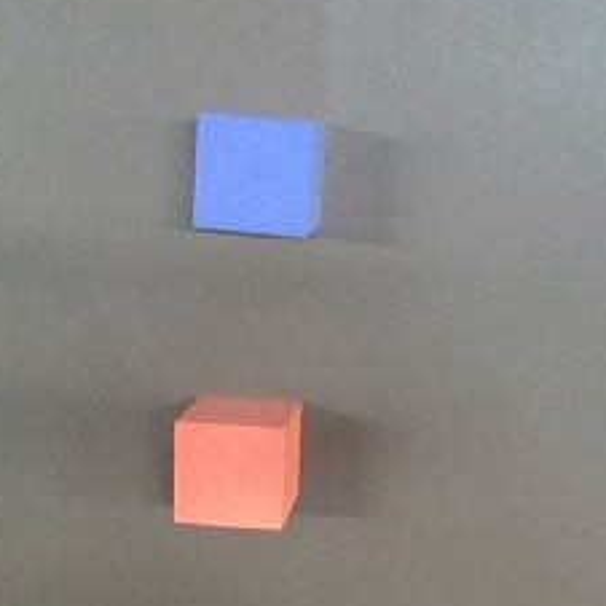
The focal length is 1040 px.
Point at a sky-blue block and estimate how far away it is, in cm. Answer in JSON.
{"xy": [258, 164], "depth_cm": 54.1}
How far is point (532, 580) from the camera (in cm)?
65.5
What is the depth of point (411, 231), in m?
0.608
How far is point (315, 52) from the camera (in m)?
0.586
